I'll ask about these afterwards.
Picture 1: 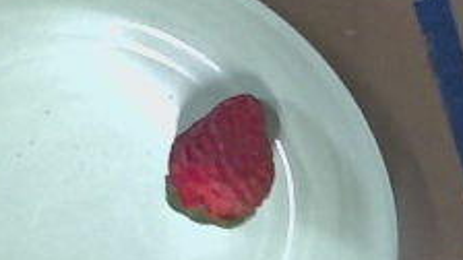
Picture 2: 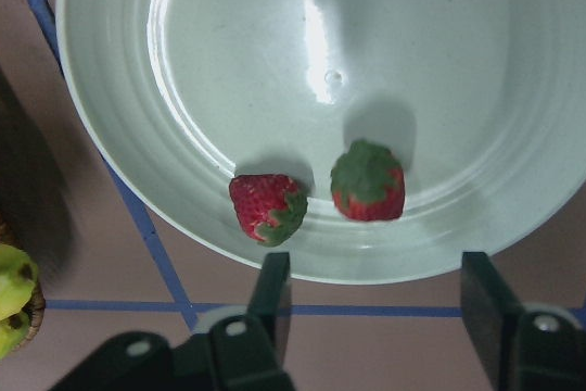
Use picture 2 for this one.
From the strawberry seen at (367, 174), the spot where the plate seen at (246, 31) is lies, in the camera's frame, 0.046 m left, 0.054 m up and 0.015 m back.
